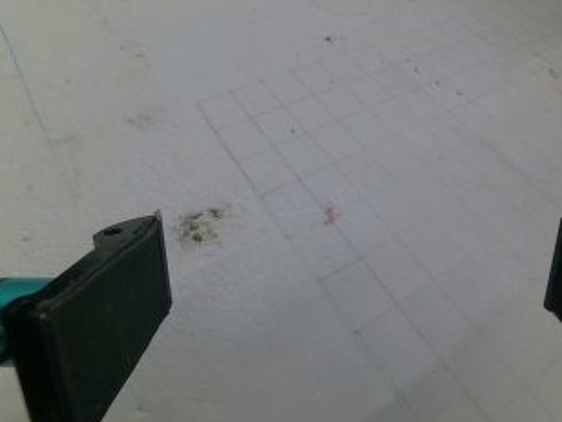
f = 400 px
Prompt: From where this photo was taken, how far away is the surface at (336,353) in inches?
Response: It's 5.6 in away.

Prompt: Estimate the camera's range to the surface at (360,61). (in inches)
Response: The depth is 10.0 in.

Prompt: How far away does the surface at (53,46) sit from the point where this was shot in inches?
Response: It's roughly 9.9 in from the lens.

Prompt: How far off is the surface at (506,220) from whoever took this picture in inches?
Response: That's 7.1 in.

Prompt: Give the depth of the surface at (139,170) relative to the camera. (in inches)
Response: Approximately 7.6 in.

Prompt: what is distance of the surface at (221,253) to the camera
(in inches)
Response: It's 6.6 in away.

Prompt: Compute the depth of the surface at (455,331) in camera coordinates. (in inches)
Response: I'd say 5.8 in.

